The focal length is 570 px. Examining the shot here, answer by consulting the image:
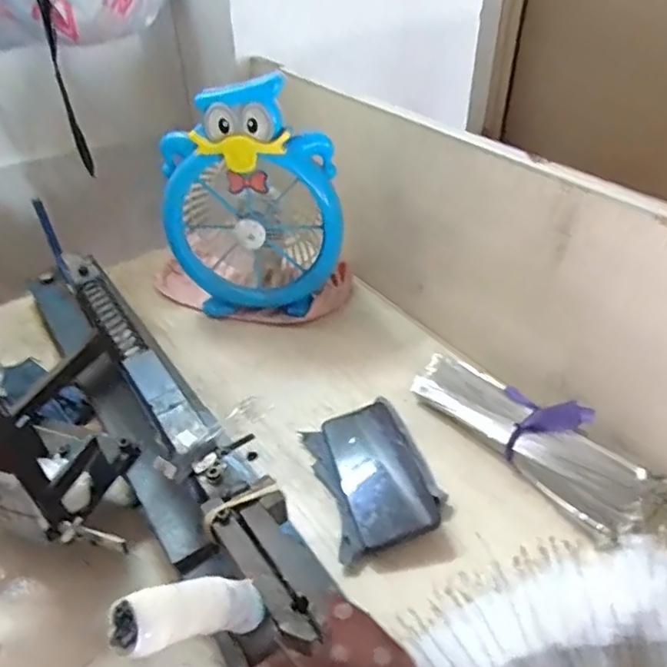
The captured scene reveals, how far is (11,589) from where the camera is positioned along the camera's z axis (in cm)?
50.8

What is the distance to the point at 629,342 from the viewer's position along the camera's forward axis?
1.733 feet

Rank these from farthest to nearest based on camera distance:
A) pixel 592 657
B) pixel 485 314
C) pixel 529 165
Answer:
1. pixel 485 314
2. pixel 529 165
3. pixel 592 657

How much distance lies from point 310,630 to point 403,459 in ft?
0.88

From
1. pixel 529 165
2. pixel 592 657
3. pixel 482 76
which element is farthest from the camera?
pixel 482 76

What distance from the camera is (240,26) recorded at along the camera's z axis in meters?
0.86

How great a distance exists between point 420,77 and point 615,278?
73.1cm

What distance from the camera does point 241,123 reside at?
0.64m

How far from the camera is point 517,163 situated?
530 millimetres

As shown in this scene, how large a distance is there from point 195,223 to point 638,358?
0.59 meters

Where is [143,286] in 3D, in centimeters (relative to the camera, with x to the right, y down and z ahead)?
(-28.6, -7.1, 85.0)

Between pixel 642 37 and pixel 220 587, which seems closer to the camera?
pixel 220 587

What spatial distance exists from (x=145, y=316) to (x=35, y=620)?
38.1 cm

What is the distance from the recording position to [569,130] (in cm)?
182.6

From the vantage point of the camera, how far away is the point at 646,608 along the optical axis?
1.327 feet

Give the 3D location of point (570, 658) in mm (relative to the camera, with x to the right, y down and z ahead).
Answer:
(161, 221, 384)

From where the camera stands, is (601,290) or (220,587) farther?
(601,290)

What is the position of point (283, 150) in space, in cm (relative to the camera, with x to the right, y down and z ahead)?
(-5.9, -21.5, 66.8)

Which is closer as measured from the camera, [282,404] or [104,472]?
[104,472]

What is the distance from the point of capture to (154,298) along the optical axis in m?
0.82

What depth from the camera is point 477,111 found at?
5.195ft

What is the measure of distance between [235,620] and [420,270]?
1.790ft

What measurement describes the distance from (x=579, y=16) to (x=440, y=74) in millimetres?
799
